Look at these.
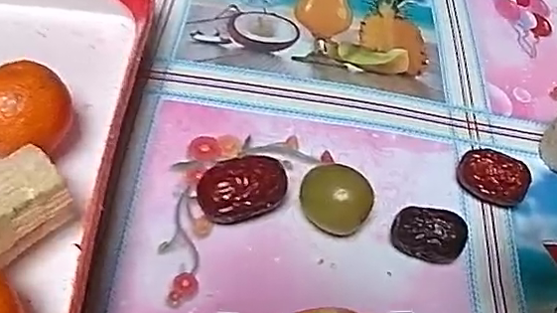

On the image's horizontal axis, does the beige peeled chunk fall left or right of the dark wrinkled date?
left

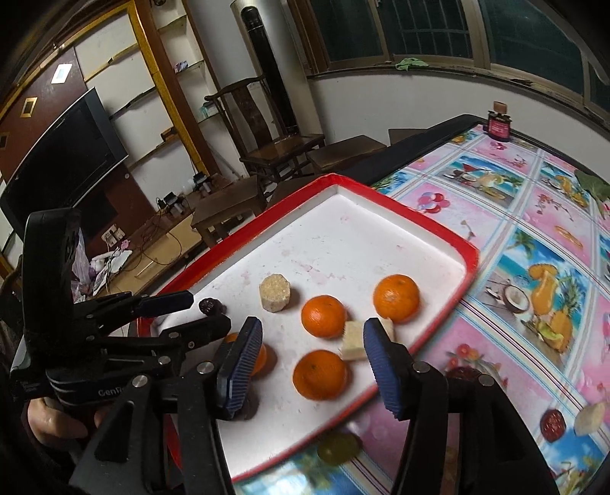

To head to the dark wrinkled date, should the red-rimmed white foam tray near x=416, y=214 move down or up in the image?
down

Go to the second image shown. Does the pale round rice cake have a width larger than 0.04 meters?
no

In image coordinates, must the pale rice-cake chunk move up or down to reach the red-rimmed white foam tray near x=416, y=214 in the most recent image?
up

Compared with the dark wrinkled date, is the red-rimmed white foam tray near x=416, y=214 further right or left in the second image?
right

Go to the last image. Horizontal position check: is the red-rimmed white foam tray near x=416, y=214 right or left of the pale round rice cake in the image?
right

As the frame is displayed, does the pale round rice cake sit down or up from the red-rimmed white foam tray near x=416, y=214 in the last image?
down

